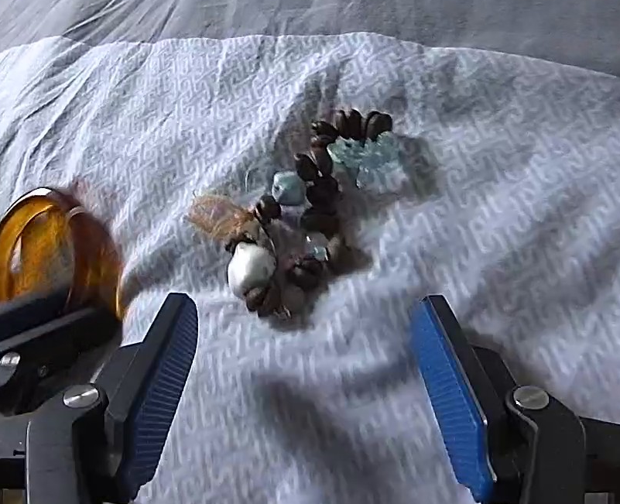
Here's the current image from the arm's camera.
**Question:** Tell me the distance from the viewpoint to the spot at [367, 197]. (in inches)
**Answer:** Close to 6 inches.

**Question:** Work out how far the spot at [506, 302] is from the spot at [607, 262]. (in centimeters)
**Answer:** They're about 3 centimeters apart.

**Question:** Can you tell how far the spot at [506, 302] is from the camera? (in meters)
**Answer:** Maybe 0.12 meters.

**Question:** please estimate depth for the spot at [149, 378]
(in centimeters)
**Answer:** It's roughly 9 centimeters from the lens.

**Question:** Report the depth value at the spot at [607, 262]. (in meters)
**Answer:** I'd say 0.11 meters.

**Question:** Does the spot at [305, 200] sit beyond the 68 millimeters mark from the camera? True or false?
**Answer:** true

